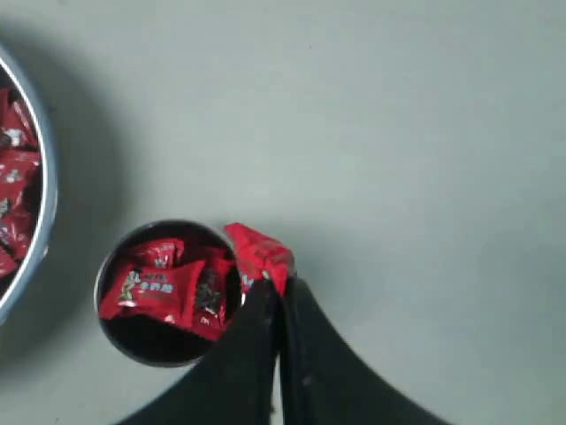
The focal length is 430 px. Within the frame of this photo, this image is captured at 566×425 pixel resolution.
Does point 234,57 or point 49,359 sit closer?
point 49,359

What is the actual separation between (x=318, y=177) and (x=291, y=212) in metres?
0.03

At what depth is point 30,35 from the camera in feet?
0.91

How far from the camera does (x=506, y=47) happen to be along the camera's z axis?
344 mm

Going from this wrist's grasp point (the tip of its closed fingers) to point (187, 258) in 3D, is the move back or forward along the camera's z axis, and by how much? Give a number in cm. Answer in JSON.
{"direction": "forward", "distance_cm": 9.3}

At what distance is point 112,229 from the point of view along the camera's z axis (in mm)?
269

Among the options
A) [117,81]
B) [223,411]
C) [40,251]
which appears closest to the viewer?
[223,411]

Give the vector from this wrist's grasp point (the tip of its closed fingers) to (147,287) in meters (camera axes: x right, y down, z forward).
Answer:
(-0.060, 0.010, 0.076)

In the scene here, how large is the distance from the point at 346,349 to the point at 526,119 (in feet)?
1.06

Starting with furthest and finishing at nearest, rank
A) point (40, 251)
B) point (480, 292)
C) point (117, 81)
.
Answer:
point (480, 292) → point (117, 81) → point (40, 251)

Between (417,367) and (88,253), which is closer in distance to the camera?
(88,253)

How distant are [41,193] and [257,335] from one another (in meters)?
0.21

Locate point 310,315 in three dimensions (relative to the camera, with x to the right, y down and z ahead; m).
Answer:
(0.006, 0.026, 0.094)

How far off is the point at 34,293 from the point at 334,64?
24.3cm

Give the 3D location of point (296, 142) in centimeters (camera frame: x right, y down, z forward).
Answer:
(1.0, -3.6, 30.0)

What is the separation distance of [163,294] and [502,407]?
0.25 metres

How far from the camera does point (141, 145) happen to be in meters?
0.28

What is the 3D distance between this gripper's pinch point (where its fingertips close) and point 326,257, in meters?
0.17

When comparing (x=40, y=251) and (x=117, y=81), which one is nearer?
(x=40, y=251)

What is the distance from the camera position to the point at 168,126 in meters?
0.28

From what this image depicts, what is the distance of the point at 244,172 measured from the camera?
0.950 ft

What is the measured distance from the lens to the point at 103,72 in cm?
28.2

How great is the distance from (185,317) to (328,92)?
18.6 cm

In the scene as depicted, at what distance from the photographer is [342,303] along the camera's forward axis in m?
0.29

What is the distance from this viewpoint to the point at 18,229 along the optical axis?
23.3 centimetres

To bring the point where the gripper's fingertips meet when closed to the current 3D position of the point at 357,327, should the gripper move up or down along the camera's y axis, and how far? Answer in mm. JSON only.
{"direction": "down", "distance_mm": 56}

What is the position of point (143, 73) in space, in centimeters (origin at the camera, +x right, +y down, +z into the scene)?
(-9.0, -7.9, 28.7)
